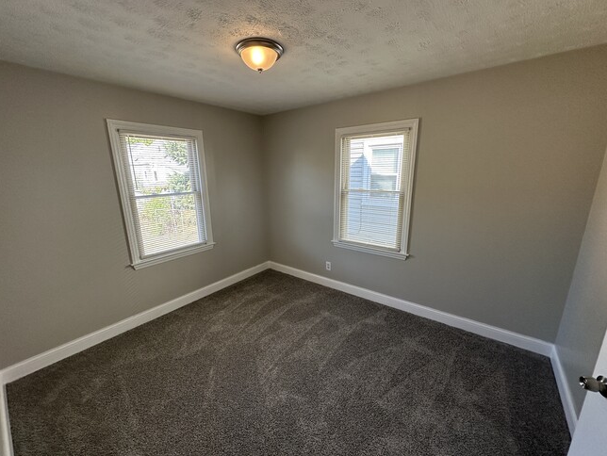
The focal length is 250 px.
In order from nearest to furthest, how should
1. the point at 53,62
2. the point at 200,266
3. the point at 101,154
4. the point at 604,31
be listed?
the point at 604,31 < the point at 53,62 < the point at 101,154 < the point at 200,266

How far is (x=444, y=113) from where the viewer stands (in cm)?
236

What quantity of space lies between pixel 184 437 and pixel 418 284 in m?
2.47

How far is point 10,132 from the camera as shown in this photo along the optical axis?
1.87 metres

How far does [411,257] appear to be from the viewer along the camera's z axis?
2.80 metres

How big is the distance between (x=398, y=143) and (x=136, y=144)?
2.72 meters

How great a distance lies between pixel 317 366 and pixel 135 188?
247 cm

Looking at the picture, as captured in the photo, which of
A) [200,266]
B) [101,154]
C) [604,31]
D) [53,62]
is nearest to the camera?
[604,31]

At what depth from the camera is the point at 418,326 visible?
8.71 ft

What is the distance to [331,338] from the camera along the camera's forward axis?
2.49m

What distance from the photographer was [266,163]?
3.89m

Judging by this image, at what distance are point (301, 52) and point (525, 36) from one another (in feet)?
4.72

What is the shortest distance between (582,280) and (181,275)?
3.74 m

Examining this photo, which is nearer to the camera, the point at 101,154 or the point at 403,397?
the point at 403,397

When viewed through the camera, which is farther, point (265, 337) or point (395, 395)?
point (265, 337)

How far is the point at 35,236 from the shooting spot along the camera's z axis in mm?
2040

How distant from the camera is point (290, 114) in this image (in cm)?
346

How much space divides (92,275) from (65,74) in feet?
5.73

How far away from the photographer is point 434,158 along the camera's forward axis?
8.12ft

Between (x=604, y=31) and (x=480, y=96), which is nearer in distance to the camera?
(x=604, y=31)

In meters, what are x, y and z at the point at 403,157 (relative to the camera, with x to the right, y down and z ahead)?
(1.07, -0.75, 2.67)

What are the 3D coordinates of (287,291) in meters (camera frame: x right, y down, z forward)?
(-0.21, 0.88, 3.45)

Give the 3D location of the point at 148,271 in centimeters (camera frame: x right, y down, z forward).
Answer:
(-172, 49, 277)
